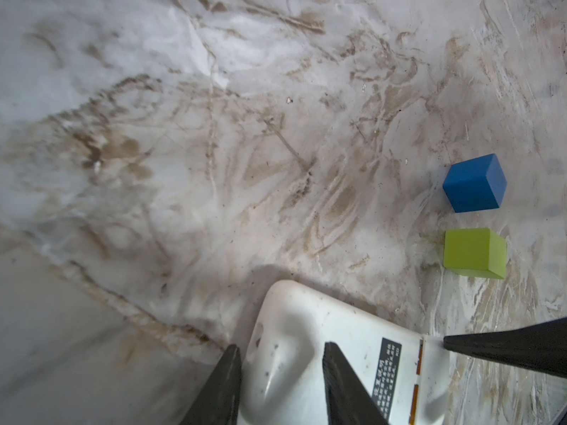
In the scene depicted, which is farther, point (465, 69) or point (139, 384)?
point (465, 69)

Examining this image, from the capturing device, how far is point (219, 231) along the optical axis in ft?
0.341

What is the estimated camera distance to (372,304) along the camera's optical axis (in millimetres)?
147

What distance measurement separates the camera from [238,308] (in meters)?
0.105

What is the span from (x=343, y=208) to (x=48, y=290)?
0.133 meters

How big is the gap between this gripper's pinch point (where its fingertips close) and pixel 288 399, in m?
0.016

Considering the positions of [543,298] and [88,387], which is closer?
[88,387]

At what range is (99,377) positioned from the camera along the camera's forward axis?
0.256ft

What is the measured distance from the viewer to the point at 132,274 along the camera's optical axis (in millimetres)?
86

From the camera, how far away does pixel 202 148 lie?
0.342 feet

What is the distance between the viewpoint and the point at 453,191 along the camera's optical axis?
201 mm

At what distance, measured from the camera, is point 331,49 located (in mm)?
151

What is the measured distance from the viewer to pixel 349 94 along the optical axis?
15.6 centimetres

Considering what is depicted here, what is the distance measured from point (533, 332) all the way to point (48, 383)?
202 millimetres

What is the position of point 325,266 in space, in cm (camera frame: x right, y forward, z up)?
(2.3, 13.2, -2.8)

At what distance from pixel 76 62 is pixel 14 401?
0.338 ft

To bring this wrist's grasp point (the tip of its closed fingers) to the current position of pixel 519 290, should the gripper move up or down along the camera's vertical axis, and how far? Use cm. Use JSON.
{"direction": "down", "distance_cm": 2.8}

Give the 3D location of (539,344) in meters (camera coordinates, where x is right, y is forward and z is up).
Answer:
(0.123, 0.112, -0.059)

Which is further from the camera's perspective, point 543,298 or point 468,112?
point 543,298

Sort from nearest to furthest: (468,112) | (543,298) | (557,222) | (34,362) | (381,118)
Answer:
1. (34,362)
2. (381,118)
3. (468,112)
4. (543,298)
5. (557,222)

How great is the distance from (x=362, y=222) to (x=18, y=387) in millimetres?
158

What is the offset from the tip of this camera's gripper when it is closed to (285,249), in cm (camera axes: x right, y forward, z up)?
(0.2, 2.8, 3.7)

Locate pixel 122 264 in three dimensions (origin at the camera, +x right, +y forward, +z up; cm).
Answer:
(-5.8, 8.5, -1.8)

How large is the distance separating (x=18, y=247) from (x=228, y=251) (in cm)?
6.6

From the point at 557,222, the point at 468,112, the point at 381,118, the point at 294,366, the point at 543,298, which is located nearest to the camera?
the point at 294,366

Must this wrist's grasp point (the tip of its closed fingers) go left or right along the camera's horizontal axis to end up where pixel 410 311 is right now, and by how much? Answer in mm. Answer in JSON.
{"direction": "right", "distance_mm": 90}

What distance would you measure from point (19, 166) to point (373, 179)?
166 millimetres
